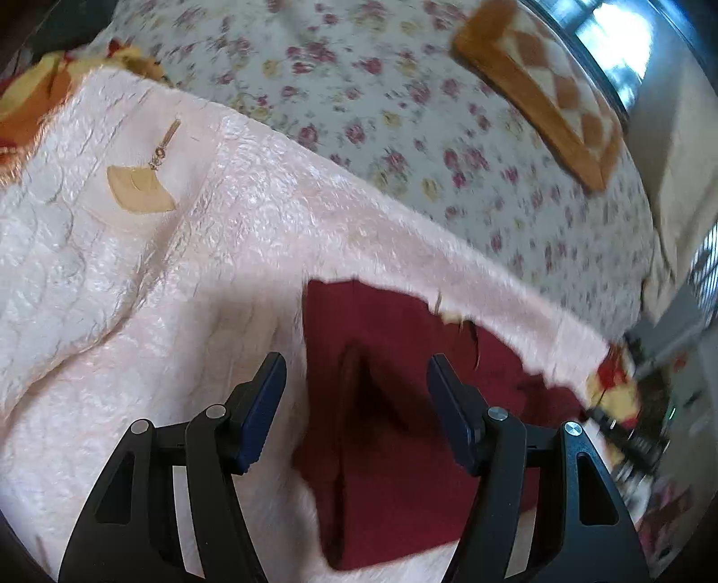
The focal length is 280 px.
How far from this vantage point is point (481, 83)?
0.915 feet

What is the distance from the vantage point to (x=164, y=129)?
0.176m

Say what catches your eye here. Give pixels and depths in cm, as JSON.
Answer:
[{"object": "dark red garment", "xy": [395, 323], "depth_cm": 27.4}, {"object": "floral bedspread", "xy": [359, 112], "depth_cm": 29.6}, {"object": "small tan label", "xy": [451, 316], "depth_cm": 37.0}, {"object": "pale pink quilted blanket", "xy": [202, 251], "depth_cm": 21.8}, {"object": "fan motif", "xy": [139, 193], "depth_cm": 16.2}]

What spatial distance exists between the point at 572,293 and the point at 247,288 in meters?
0.636

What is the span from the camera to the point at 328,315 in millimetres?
226

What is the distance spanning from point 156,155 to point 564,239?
24.76 inches

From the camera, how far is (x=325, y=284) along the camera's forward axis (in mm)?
247

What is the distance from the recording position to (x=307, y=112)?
277 mm

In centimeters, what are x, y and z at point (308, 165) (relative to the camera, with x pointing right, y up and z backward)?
(-5.0, 13.7, -26.9)

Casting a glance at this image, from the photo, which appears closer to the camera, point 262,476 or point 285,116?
point 262,476

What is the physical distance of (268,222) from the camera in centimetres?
26.8

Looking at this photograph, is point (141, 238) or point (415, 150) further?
point (415, 150)

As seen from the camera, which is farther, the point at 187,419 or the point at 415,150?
the point at 415,150

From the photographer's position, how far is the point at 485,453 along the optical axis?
0.062 meters

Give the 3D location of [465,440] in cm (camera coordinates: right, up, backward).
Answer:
(3.3, -4.4, -7.0)

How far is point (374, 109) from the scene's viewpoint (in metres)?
0.298

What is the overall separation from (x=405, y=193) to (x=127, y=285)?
31.9 centimetres

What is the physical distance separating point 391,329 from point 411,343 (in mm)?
24
